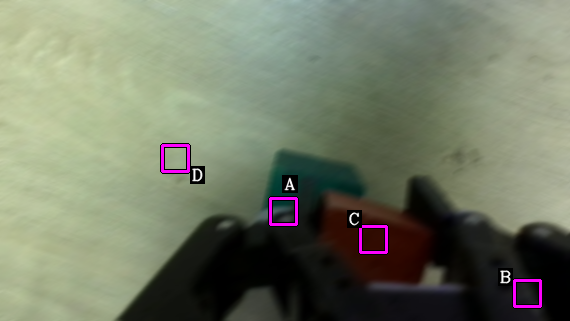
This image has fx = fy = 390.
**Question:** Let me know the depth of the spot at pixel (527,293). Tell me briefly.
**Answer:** Close to 8.5 cm.

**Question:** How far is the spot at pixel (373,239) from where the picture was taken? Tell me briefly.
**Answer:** 13.9 cm.

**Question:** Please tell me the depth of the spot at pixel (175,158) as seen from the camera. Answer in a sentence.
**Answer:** The spot at pixel (175,158) sits about 25.3 cm away.

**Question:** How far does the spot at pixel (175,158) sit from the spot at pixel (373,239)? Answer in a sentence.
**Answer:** I get 15.6 cm.

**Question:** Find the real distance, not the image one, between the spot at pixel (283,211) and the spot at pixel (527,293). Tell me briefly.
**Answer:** Just about 7.1 cm.

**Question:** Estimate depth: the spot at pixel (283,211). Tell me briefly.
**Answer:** Looks like 13.0 cm.

